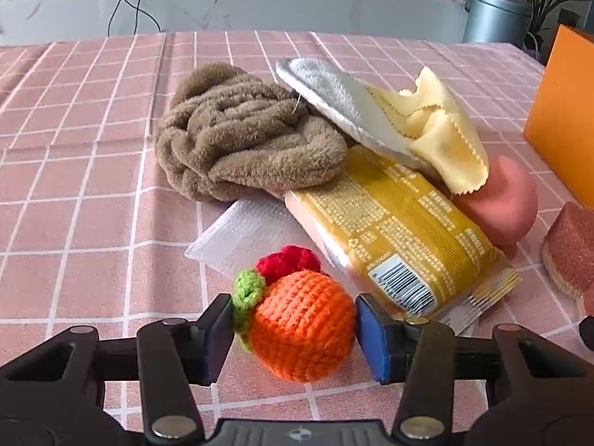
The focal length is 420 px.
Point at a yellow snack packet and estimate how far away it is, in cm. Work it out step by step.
Position in the image: (405, 234)
Endpoints: (336, 178), (479, 316)
Size in pixels = sqrt((479 - 336)**2 + (316 - 178)**2) = 199 px
Physical size ~ 9.8 cm
Depth = focal length * physical size / size in pixels = 420 * 9.8 / 199 = 20.7 cm
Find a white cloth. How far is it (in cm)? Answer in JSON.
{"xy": [332, 98], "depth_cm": 21.2}
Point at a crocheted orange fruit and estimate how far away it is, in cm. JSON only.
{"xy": [304, 324], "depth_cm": 12.4}
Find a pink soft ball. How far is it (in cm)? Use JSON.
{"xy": [507, 202], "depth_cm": 20.8}
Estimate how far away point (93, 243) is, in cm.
21.1
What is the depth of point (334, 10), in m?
1.42
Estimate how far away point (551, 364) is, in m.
0.07
